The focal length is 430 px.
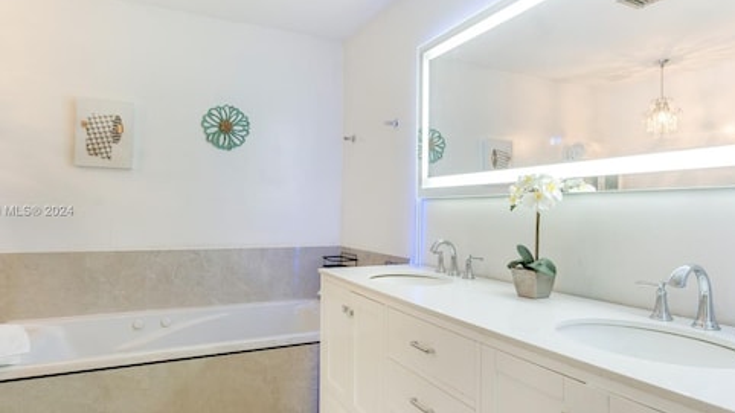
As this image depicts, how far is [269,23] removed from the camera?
3.05 meters

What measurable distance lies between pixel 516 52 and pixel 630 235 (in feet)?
2.90

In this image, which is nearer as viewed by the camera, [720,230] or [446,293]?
[720,230]

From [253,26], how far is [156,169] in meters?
1.23

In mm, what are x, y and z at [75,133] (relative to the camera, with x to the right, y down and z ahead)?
(-1799, -450, 2616)

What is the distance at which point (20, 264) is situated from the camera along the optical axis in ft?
8.19

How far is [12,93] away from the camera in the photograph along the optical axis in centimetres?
250

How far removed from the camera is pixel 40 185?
2.56 metres

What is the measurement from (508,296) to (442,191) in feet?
2.54

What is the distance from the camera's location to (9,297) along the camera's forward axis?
8.08 feet

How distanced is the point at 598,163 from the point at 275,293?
236 centimetres

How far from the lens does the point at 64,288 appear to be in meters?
2.57

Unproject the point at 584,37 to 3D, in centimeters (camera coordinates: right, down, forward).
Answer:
(76, -59, 151)

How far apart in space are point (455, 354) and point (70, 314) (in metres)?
2.49

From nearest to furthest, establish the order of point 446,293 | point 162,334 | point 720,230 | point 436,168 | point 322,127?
point 720,230
point 446,293
point 436,168
point 162,334
point 322,127

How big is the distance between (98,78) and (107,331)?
5.20 feet

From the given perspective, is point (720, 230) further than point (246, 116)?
No

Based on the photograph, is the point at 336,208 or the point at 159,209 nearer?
the point at 159,209

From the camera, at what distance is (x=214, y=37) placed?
2.98m

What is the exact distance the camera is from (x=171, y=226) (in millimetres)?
2851

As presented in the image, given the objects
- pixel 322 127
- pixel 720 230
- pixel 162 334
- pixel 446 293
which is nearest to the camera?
pixel 720 230

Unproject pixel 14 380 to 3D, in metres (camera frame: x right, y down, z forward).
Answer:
(-1.47, 0.73, 1.76)

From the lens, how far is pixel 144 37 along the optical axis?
2792 millimetres
